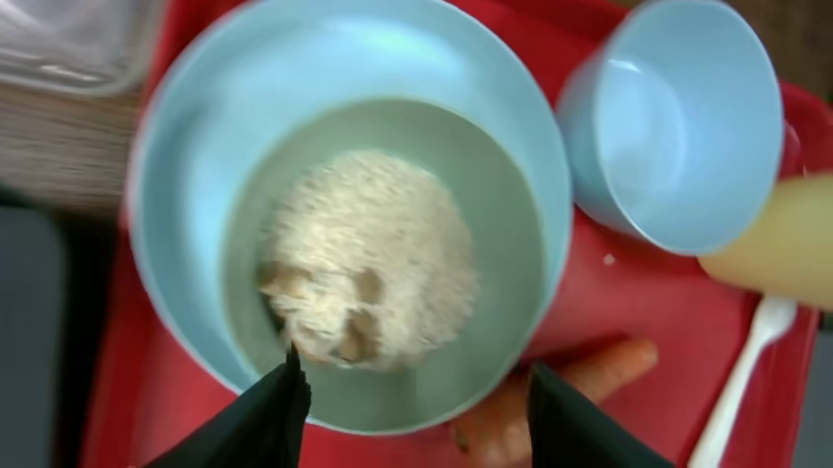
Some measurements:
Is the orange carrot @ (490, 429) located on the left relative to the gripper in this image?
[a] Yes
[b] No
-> b
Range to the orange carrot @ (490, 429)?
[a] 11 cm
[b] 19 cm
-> b
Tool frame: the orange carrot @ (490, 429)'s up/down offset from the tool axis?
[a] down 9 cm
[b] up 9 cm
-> a
